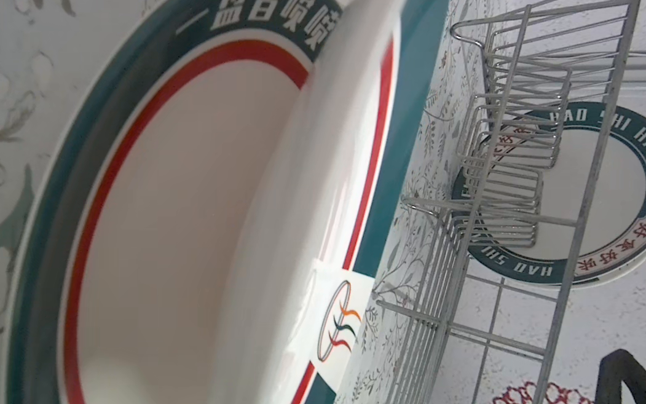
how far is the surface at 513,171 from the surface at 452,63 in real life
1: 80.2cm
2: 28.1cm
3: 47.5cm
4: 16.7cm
4
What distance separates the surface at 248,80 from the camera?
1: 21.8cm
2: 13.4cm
2
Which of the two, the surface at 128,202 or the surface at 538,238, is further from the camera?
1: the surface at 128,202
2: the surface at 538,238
2
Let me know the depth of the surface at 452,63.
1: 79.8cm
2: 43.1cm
2
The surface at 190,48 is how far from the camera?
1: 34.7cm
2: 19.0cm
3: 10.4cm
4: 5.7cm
3
